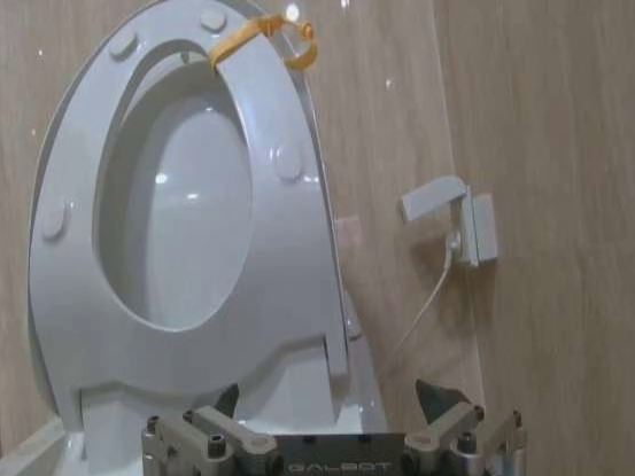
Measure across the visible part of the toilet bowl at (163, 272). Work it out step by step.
Physical size ≈ 37.0 cm
Opposite edges: (30, 304), (333, 233)
Apparent size = √((333 - 30)² + (304 - 233)²) = 311 px
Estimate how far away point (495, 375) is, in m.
0.703
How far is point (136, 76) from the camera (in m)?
0.512
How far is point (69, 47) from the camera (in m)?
0.829
